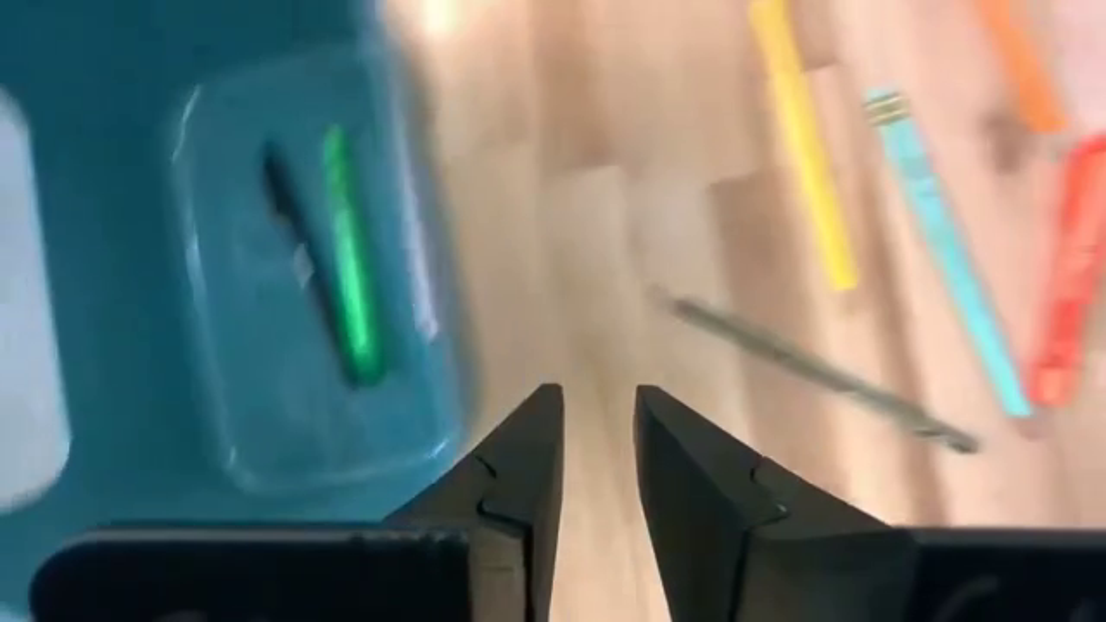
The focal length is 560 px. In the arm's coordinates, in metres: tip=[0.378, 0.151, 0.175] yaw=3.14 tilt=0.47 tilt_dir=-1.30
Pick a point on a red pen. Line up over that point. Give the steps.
Red pen: pixel (1061, 348)
Where the gripper would land: (625, 387)
Error right in the image ≈ 0.213 m
Error up in the image ≈ 0.019 m
Image right, in the arm's axes = (cos(yaw), sin(yaw)) = (cos(3.14), sin(3.14)) = (-1.000, 0.002)
Image up, in the arm's axes = (-sin(yaw), cos(yaw)) = (-0.002, -1.000)
Move = error right * image right + error up * image up = 0.213 * (-1.000, 0.002) + 0.019 * (-0.002, -1.000) = (-0.213, -0.019) m
New position = tip + move = (0.378, 0.151) + (-0.213, -0.019) = (0.165, 0.132) m
Distance to move = sqrt((-0.213)^2 + (-0.019)^2) = 0.214 m
Already lined up (within 0.02 m)? 0.214 >= 0.02, so no
